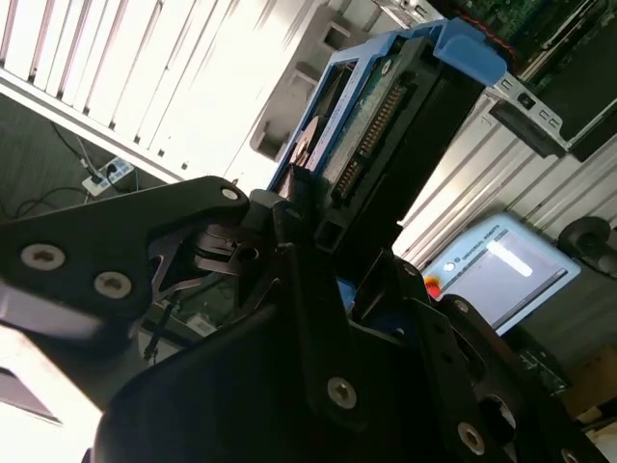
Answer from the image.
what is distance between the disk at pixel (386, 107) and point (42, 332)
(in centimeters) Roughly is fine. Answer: 10
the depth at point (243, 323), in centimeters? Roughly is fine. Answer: 8
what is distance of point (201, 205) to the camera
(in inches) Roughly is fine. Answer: 4
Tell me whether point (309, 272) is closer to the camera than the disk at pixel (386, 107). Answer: Yes.
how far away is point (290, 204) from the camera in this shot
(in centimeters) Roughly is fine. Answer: 12
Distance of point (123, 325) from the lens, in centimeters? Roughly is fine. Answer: 6
